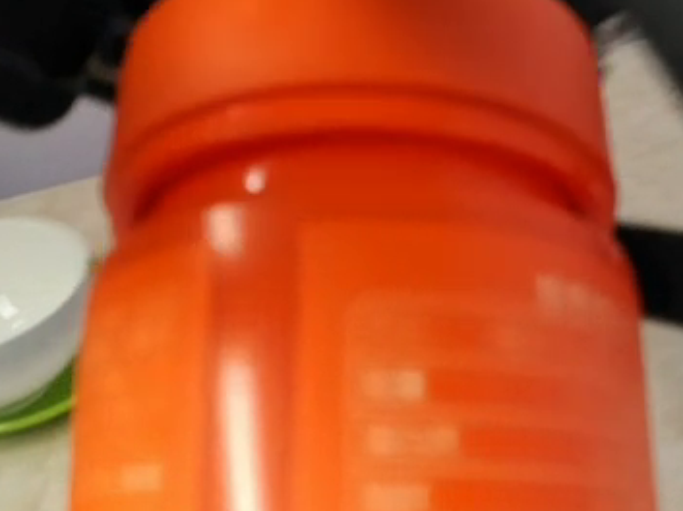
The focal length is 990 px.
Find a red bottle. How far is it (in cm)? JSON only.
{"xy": [360, 360], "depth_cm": 6.4}
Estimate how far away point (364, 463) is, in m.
0.061
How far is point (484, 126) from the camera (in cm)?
7.4
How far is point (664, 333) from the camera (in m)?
0.482
